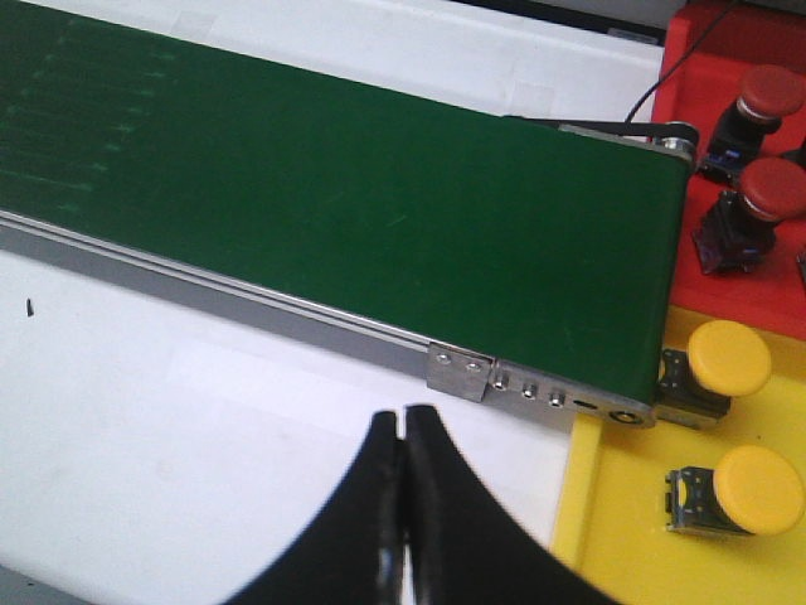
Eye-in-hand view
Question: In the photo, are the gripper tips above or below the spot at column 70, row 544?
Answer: above

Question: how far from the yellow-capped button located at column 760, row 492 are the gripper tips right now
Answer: 222 mm

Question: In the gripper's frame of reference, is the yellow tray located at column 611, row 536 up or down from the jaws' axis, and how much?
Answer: down by 170 mm

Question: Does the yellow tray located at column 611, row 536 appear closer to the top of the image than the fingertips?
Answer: no

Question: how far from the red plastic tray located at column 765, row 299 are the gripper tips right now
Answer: 355 mm

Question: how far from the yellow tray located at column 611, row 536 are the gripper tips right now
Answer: 263 mm

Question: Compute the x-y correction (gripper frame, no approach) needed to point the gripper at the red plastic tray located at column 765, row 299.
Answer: right by 223 mm; down by 73 mm

